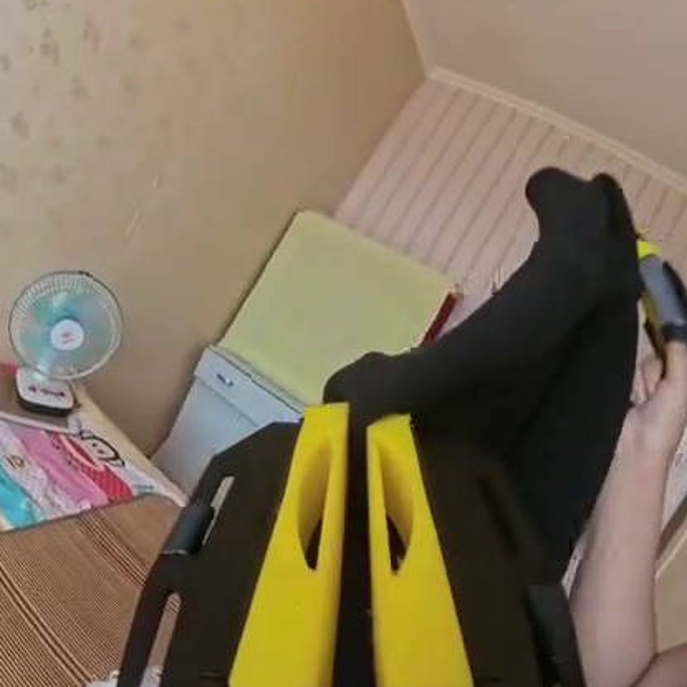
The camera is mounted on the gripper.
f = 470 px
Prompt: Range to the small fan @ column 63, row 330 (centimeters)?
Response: 125.0 centimeters

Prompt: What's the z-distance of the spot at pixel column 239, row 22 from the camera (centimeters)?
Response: 157.2 centimeters

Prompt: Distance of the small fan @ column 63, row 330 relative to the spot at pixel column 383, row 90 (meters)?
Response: 2.178 meters

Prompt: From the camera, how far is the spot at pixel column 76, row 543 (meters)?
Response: 0.863 meters

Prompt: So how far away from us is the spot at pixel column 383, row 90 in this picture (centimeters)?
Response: 253.0 centimeters

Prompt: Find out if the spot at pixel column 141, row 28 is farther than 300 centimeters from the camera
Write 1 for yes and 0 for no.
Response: 0

